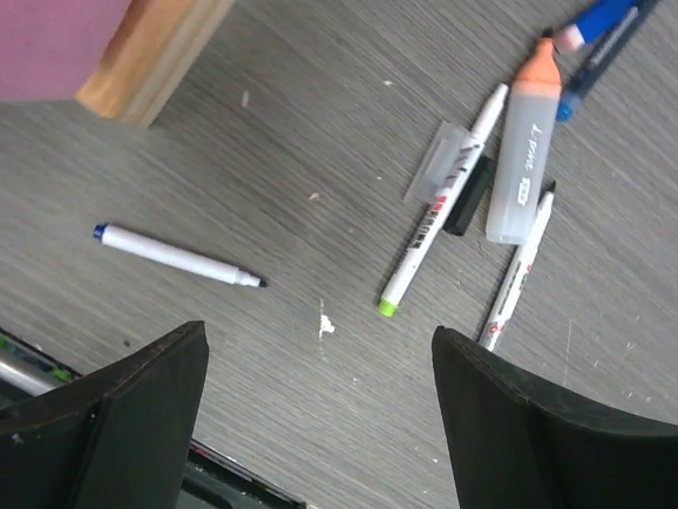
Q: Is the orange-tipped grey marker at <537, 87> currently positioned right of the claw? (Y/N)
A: Y
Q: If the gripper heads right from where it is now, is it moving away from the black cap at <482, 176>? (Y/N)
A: N
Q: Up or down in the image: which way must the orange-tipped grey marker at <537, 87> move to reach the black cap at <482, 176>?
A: down
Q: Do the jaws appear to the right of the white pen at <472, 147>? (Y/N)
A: N
